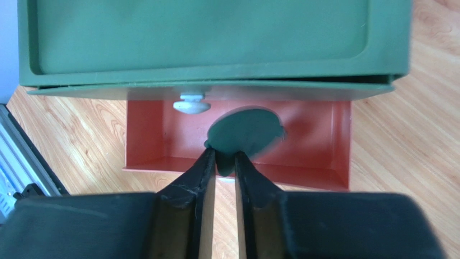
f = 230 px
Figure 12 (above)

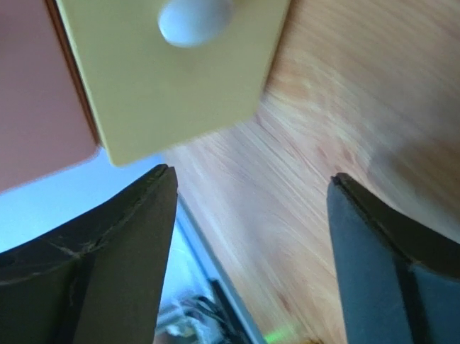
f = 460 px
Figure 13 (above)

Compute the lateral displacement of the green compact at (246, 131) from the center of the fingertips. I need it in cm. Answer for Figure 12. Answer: Right by 1.2 centimetres
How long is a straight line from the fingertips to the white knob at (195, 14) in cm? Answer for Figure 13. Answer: 5.6 centimetres
